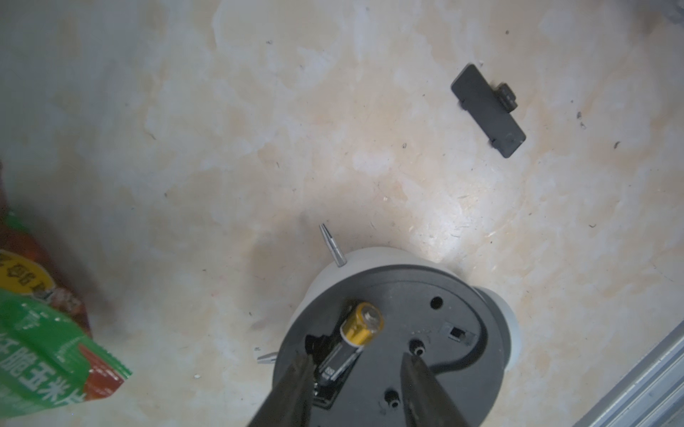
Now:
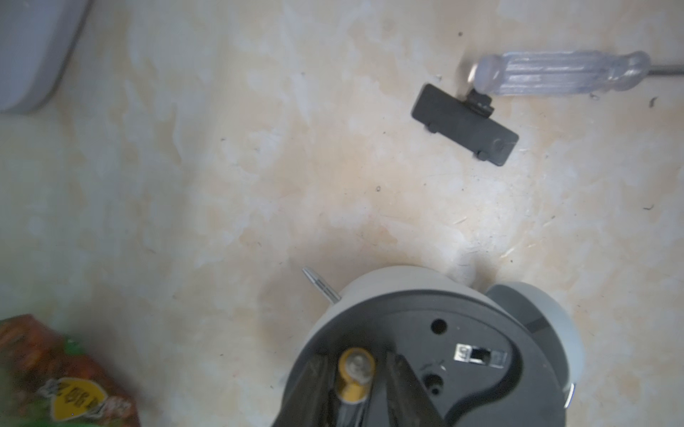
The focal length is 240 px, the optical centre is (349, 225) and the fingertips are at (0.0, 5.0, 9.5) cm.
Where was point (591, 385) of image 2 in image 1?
[519, 358]
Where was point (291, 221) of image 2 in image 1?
[316, 151]
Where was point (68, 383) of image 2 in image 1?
[11, 257]
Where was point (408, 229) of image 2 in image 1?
[419, 191]
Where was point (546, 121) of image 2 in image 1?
[546, 133]
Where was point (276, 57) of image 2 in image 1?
out of view
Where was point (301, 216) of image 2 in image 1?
[327, 149]
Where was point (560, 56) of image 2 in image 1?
[569, 84]
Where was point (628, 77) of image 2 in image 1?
[608, 120]
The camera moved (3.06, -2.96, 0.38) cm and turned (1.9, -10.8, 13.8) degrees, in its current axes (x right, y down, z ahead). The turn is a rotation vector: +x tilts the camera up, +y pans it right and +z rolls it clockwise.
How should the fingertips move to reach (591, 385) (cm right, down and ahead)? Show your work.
Match in image 1: (519, 358)
Lens distortion: small
Without the rotation = (519, 358) rotated by (-1.9, 10.8, -13.8) degrees = (639, 335)
Disparity in y = 335 - 385 = -50 px
Pixels from centre = 335 - 225 = 110 px
Depth = (focal length * move down - pixels from centre * move ahead) / disparity = (240 * (-2.96) - 110 * 0.38) / (-50) = (-710.4 - 41.8) / (-50) = -752.2 / (-50) = 15.0 cm
Right of the camera ≈ 15.3 cm
Down from the camera ≈ 9.5 cm
From the fingertips = (right, down, depth) - fingertips = (15.3, 9.5, 15.0) - (0.0, 5.0, 9.5) = (15.3, 4.5, 5.5) cm
Between the fingers? no
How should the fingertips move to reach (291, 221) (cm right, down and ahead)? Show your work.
Match in image 1: (316, 151)
Lens distortion: small
Without the rotation = (316, 151) rotated by (-1.9, 10.8, -13.8) degrees = (346, 165)
Disparity in y = 165 - 221 = -56 px
Pixels from centre = 165 - 225 = -60 px
Depth = (focal length * move down - pixels from centre * move ahead) / disparity = (240 * (-2.96) - (-60) * 0.38) / (-56) = (-710.4 - (-22.8)) / (-56) = -687.6 / (-56) = 12.3 cm
Right of the camera = (x - centre x) * depth / focal length = (291 - 349) * 12.3 / 240 = -3.0 cm
Down from the camera = (y - centre y) * depth / focal length = (221 - 225) * 12.3 / 240 = -0.2 cm
From the fingertips = (right, down, depth) - fingertips = (-3.0, -0.2, 12.3) - (0.0, 5.0, 9.5) = (-3.0, -5.2, 2.8) cm
Between the fingers? no
